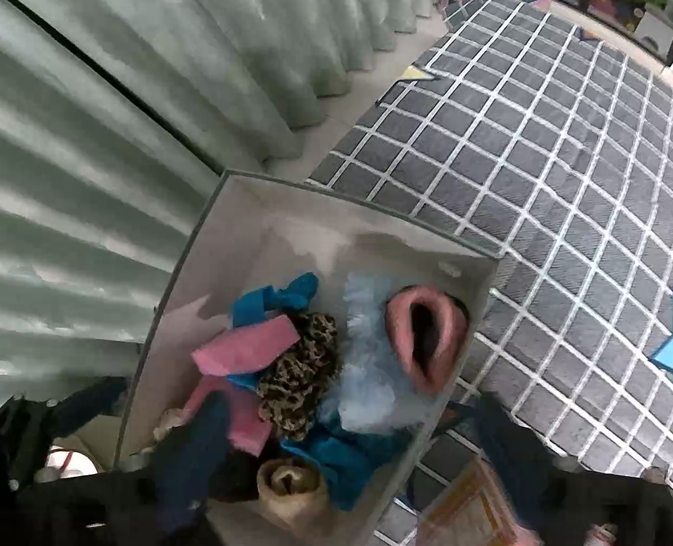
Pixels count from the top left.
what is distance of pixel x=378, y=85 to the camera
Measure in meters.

About 1.004 m

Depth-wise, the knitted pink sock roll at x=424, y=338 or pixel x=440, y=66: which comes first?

The knitted pink sock roll at x=424, y=338

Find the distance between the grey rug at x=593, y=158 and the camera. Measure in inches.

About 10.2 in

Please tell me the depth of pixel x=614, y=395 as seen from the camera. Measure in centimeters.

About 20.8 cm

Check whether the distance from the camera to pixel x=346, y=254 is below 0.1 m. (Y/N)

N

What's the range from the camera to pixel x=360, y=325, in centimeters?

About 23.3 cm

